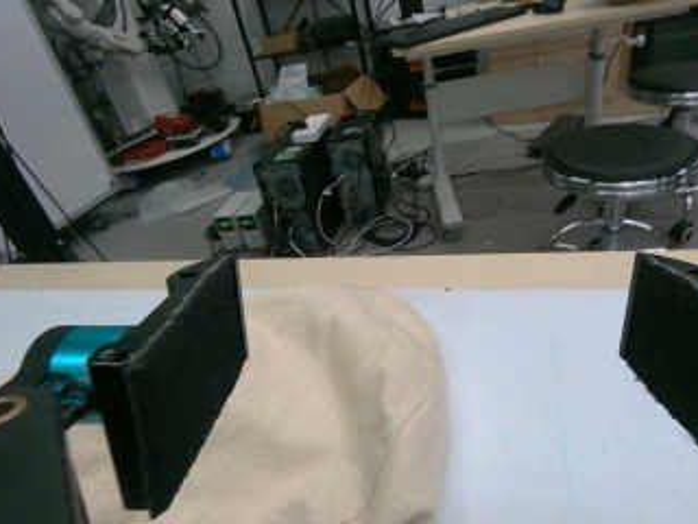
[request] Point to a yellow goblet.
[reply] This photo doesn't show any yellow goblet.
[request] Could you estimate how far the hat at 339,402 is from the camera?
[reply] In this image, the depth of the hat at 339,402 is roughly 24.6 cm.
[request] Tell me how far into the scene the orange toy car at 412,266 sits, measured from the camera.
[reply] The camera can't see the orange toy car from here.
[request] the depth at the spot at pixel 483,208?
[reply] The depth of the spot at pixel 483,208 is 184.1 cm.
